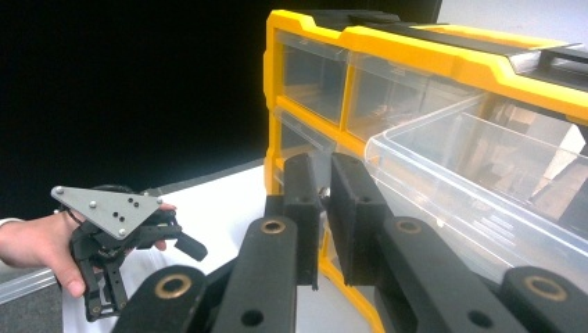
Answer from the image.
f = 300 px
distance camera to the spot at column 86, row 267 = 28.4 cm.
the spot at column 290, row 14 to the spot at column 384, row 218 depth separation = 24.5 cm.
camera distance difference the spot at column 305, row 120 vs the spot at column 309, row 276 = 27.2 cm.
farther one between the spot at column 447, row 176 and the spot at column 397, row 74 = The spot at column 397, row 74.
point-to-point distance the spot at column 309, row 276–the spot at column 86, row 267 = 29.1 cm.
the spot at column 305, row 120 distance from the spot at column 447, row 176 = 25.2 cm.
